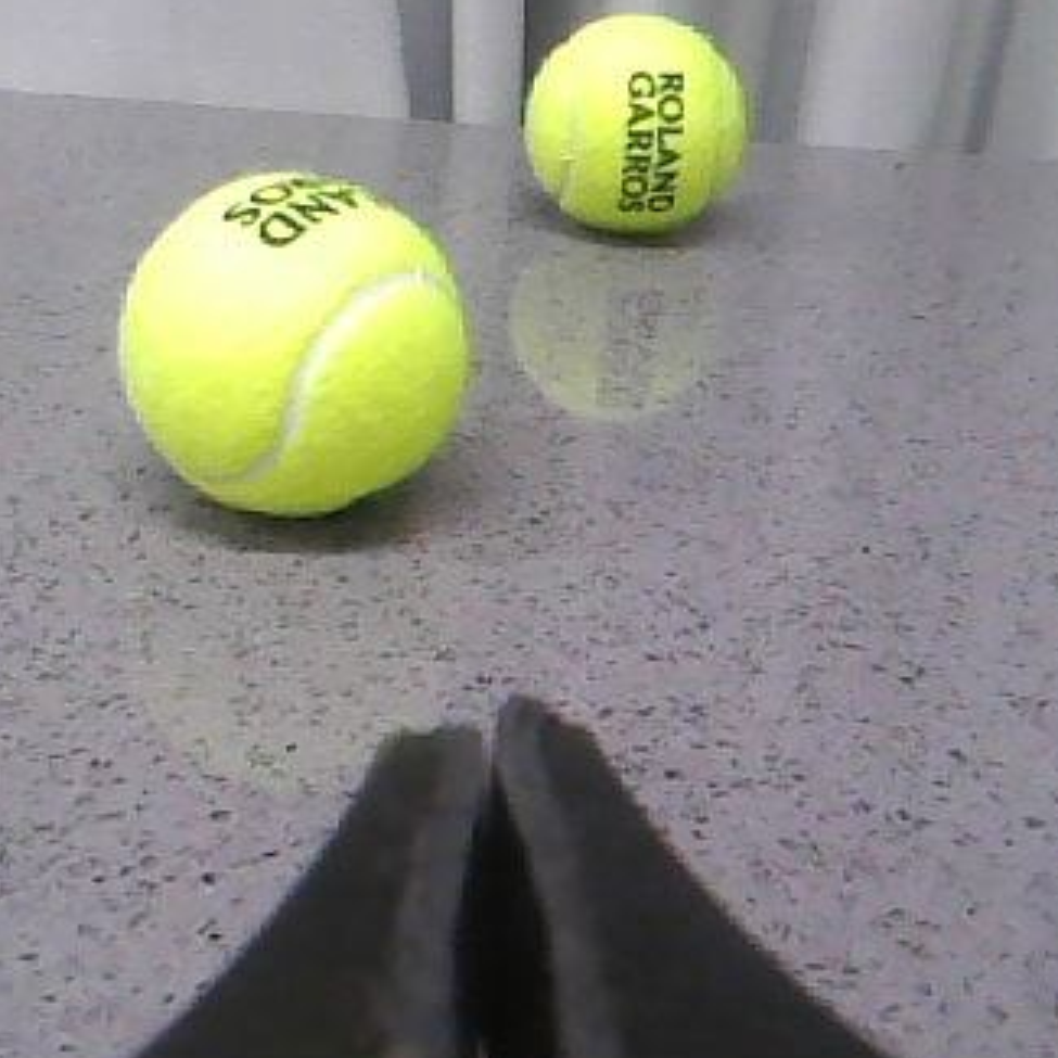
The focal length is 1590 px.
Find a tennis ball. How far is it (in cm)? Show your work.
Position in the image: (291, 320)
Opposite edges: (122, 345), (467, 345)
Size in pixels = 467 - 122 = 345 px
Physical size ≈ 6.6 cm
Depth = focal length * physical size / size in pixels = 1590 * 6.6 / 345 = 30.4 cm
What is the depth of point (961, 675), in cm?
28.8
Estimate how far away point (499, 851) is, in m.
0.107
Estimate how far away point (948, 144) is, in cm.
65.9
